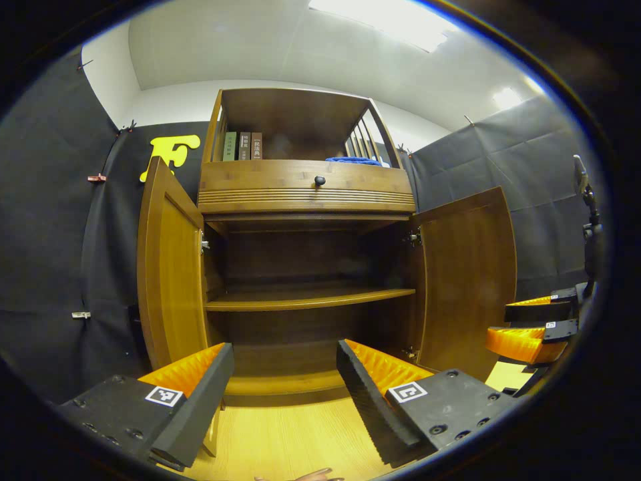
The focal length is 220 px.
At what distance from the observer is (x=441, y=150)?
121.7 centimetres

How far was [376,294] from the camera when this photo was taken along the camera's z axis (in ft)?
1.722

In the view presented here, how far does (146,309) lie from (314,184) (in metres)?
0.463

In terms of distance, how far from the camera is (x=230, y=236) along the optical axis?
30.10 inches

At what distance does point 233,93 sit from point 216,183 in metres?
0.512

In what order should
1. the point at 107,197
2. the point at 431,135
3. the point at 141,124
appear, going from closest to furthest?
the point at 107,197 → the point at 141,124 → the point at 431,135

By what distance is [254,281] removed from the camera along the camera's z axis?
77.2cm

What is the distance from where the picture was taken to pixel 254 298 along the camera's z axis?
538mm

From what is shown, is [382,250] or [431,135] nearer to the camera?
[382,250]

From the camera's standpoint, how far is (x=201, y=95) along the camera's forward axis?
1.045 m

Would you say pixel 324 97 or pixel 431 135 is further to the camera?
pixel 431 135

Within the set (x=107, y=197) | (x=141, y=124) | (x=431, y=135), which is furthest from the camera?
(x=431, y=135)

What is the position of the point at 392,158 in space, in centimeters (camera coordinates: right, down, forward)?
(25.3, -30.4, 64.2)

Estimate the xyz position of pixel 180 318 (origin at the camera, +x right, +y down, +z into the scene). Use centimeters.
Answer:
(-19.0, 12.6, 23.3)

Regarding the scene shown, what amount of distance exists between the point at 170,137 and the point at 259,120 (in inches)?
21.85

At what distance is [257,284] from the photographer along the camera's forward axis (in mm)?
774

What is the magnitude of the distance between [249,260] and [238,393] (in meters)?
0.542

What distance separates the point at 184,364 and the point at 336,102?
98.1 centimetres

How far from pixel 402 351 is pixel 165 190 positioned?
2.549 ft

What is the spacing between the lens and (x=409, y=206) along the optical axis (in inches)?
22.62

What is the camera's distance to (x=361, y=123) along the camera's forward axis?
2.941 feet

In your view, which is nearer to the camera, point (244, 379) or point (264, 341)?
point (244, 379)

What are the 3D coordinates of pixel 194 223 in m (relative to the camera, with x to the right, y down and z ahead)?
(-0.238, -0.038, 0.356)
